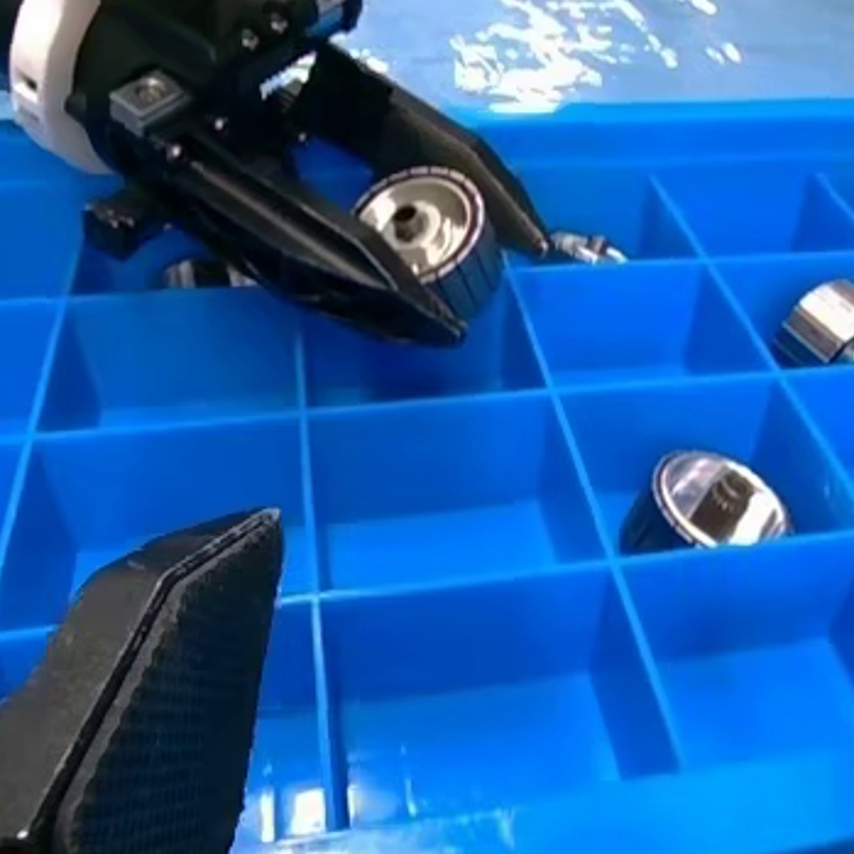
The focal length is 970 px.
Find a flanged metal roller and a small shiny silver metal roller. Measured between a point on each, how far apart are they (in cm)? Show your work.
Flanged metal roller: at (427, 209), depth ≈ 22.0 cm
Small shiny silver metal roller: at (840, 324), depth ≈ 24.7 cm
Difference across the image ≈ 10.6 cm
Depth difference = 24.7 - 22.0 = 2.7 cm
Straight-line distance = sqrt(difference across the image^2 + depth difference^2) = sqrt(10.6^2 + 2.7^2) = 10.9 cm
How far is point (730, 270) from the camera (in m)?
0.260
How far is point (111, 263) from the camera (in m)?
0.263
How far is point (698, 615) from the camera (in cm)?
19.3
